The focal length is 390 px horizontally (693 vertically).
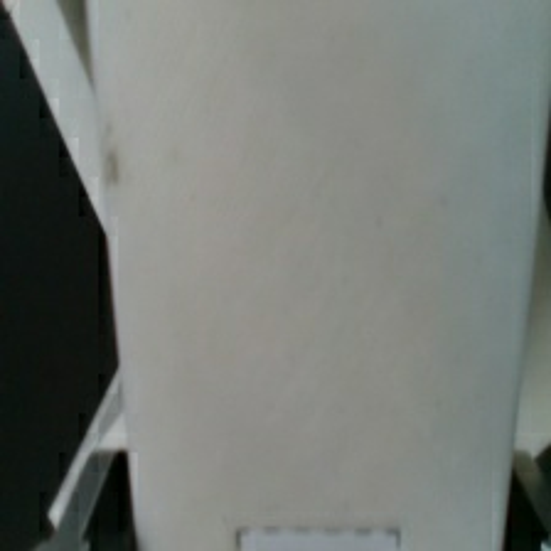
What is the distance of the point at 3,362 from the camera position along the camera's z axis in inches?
8.61
